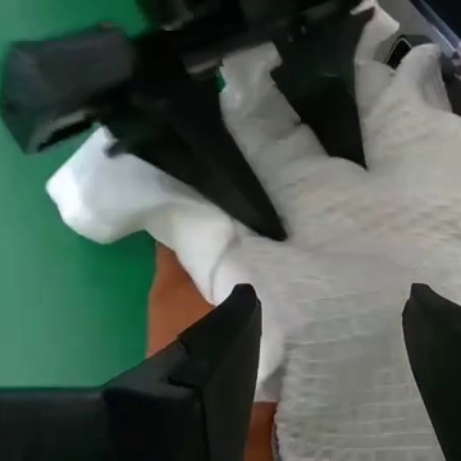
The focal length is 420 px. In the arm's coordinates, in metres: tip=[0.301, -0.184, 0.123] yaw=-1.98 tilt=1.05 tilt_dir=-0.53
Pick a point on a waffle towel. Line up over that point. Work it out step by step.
Waffle towel: pixel (416, 243)
Spot straight below the gripper: (290, 378)
Offset right in the picture ~ 0.050 m
Offset up in the picture ~ 0.052 m
Picture right, in the arm's axes = (cos(yaw), sin(yaw)) = (cos(-1.98), sin(-1.98)) = (-0.398, -0.917)
Picture up, in the arm's axes = (-sin(yaw), cos(yaw)) = (0.917, -0.398)
Move = offset right * picture right + offset up * picture up = 0.050 * (-0.398, -0.917) + 0.052 * (0.917, -0.398) = (0.028, -0.067) m
Target = tip + move = (0.301, -0.184) + (0.028, -0.067) = (0.329, -0.251) m
Length of the move = sqrt(0.028**2 + (-0.067)**2) = 0.073 m
Lined up already (within 0.02 m)? 0.073 >= 0.02, so no
